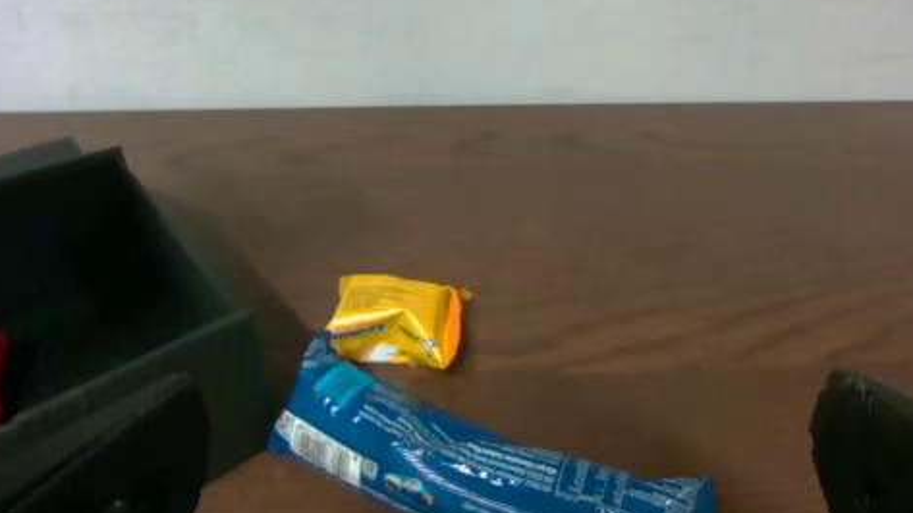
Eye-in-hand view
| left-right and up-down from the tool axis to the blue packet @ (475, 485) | left 1.1 cm, down 11.7 cm |
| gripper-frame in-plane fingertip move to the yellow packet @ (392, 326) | left 5.7 cm, down 11.8 cm |
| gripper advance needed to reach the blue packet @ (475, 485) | 8.7 cm |
